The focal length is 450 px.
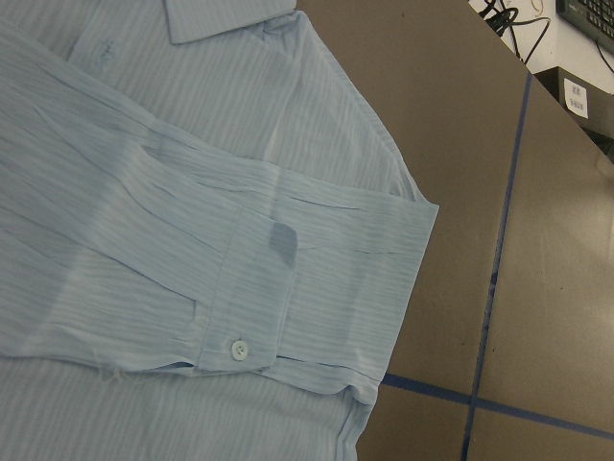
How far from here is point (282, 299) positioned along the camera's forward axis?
1.050 ft

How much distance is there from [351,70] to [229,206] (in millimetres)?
168

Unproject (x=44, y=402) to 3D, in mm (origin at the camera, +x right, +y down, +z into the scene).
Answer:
(-136, 88, 231)

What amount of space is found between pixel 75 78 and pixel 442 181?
33.1 centimetres

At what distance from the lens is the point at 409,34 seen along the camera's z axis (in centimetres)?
42.5

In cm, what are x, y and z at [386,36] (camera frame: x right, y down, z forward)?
(7.2, -17.9, 40.6)

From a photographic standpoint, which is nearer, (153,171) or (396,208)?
(153,171)

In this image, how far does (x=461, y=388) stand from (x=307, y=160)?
0.28m

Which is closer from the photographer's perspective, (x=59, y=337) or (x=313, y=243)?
(x=59, y=337)

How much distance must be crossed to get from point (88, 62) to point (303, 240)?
17.9 centimetres

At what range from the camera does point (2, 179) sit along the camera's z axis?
0.734ft

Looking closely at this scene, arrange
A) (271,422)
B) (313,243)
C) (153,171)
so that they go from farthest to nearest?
(313,243) → (271,422) → (153,171)

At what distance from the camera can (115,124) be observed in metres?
0.26

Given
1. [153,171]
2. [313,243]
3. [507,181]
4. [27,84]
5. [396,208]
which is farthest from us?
[507,181]

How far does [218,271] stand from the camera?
0.29 m

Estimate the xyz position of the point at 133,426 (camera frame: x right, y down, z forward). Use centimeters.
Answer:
(-10.0, 11.1, 25.6)

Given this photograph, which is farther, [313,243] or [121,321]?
[313,243]

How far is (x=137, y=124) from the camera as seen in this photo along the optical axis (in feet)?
0.87

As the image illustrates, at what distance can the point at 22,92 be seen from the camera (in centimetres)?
23.1

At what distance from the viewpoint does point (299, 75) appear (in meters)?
0.34

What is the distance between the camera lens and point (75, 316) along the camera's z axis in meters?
0.24

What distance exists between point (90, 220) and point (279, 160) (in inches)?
5.37

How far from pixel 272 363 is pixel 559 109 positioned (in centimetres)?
54.0
